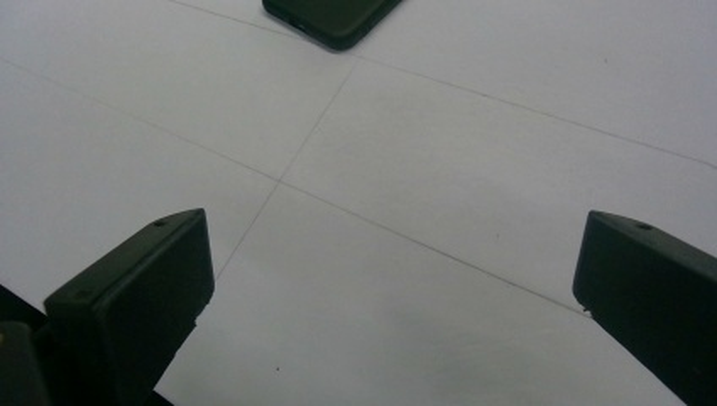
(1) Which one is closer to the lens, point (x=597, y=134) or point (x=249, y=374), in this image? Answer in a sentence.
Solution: Depth-wise, of point (x=597, y=134) and point (x=249, y=374), the nearer is point (x=249, y=374).
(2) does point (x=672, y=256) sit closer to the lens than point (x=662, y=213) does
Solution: Yes
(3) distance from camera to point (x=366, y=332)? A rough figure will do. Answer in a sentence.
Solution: Point (x=366, y=332) lies at roughly 16 centimetres from the camera.
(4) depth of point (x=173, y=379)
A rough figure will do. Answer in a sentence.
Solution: From the lens, point (x=173, y=379) is about 16 centimetres away.
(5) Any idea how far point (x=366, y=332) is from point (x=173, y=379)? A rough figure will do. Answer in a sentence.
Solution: As the crow flies, point (x=366, y=332) to point (x=173, y=379) is 9 centimetres.
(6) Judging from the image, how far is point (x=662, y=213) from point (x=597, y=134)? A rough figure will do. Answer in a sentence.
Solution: Taking depth into account, point (x=662, y=213) and point (x=597, y=134) are 5 centimetres apart.
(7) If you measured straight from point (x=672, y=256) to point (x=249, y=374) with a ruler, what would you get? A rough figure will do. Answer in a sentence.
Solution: As the crow flies, point (x=672, y=256) to point (x=249, y=374) is 15 centimetres.
